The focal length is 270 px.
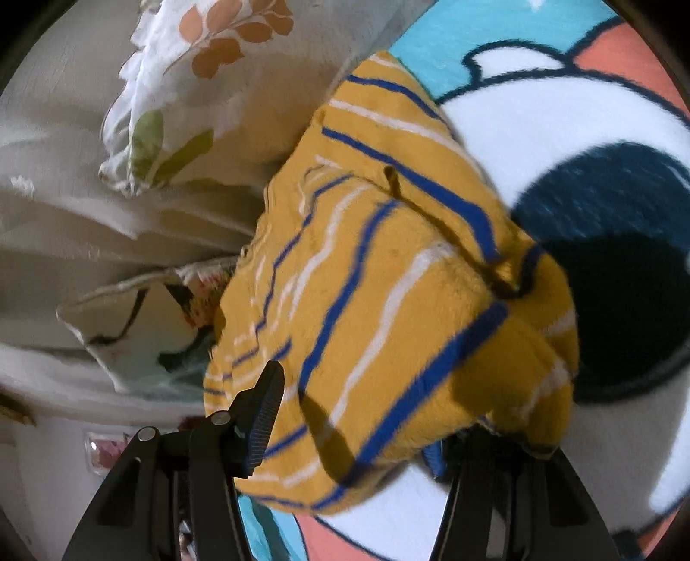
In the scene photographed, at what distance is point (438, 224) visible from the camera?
90 mm

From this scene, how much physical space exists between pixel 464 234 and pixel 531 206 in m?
0.029

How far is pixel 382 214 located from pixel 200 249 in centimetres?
33.8

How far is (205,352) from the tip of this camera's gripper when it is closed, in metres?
0.392

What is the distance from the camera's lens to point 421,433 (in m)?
0.070

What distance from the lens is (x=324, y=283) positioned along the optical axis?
0.386 ft

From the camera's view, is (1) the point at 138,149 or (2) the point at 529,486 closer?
(2) the point at 529,486

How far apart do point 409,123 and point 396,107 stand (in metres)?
0.017

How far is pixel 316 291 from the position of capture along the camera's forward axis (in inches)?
4.79

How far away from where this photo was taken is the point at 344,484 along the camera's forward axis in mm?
99

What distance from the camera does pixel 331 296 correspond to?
0.371 feet

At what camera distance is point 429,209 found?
0.093 metres

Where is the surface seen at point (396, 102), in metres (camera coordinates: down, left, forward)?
(-0.096, -0.026, 0.104)

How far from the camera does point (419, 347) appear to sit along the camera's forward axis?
0.074 metres

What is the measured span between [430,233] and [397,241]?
12 mm

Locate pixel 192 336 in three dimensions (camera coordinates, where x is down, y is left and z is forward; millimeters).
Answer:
(63, 236, 368)

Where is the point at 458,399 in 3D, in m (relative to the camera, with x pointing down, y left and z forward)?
(0.027, -0.030, 0.061)

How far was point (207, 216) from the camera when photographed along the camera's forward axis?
29.5 centimetres

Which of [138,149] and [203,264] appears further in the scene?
[203,264]

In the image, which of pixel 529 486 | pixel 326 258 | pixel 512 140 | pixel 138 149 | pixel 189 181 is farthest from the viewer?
pixel 189 181

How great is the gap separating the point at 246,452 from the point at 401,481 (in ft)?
0.286

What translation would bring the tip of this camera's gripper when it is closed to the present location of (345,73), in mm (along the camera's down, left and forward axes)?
(-198, -1, 13)

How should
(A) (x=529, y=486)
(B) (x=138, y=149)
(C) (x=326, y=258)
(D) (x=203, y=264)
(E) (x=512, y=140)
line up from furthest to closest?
(D) (x=203, y=264)
(B) (x=138, y=149)
(C) (x=326, y=258)
(E) (x=512, y=140)
(A) (x=529, y=486)

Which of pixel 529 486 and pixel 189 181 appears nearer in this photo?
pixel 529 486

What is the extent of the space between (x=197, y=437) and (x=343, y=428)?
0.185ft

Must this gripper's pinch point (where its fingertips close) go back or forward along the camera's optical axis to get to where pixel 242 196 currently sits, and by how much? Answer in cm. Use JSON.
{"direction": "forward", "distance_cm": 15.7}

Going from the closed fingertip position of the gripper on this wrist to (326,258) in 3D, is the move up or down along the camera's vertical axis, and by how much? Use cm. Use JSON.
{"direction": "up", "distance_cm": 5.3}
